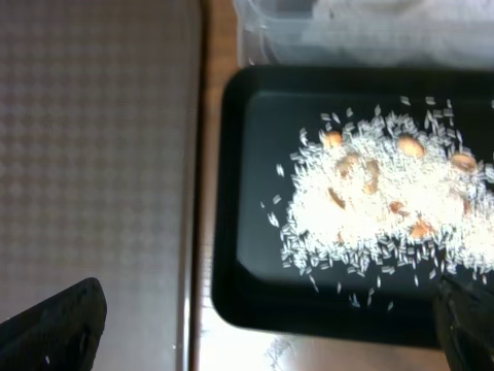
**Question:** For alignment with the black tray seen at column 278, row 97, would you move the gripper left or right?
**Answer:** The lateral correction needed for the black tray seen at column 278, row 97 is to the right.

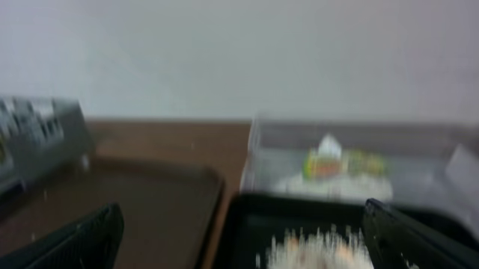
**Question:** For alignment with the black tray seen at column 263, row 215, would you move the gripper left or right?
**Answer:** The lateral correction needed for the black tray seen at column 263, row 215 is to the right.

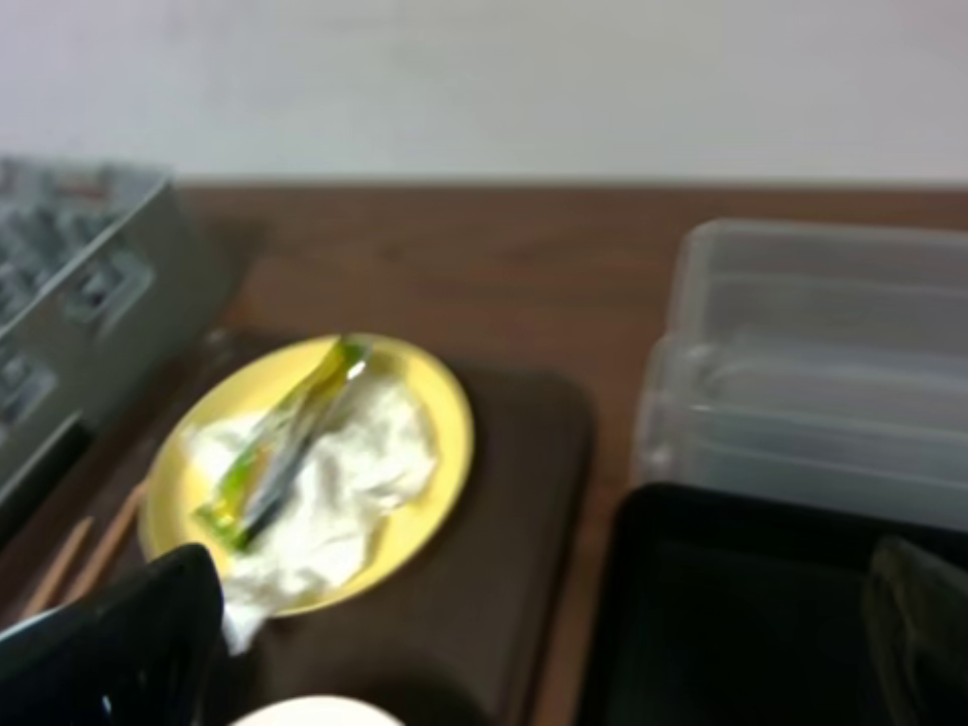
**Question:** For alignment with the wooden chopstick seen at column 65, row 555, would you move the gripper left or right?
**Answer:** The lateral correction needed for the wooden chopstick seen at column 65, row 555 is to the left.

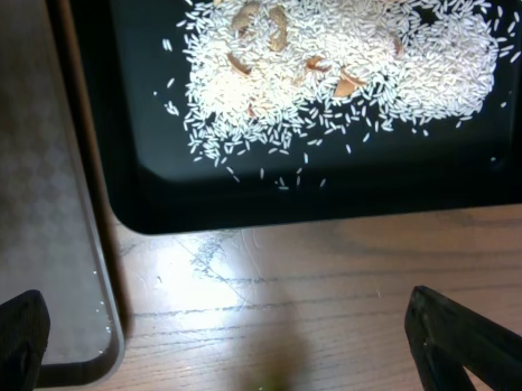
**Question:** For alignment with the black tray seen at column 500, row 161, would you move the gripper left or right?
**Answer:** The lateral correction needed for the black tray seen at column 500, row 161 is to the right.

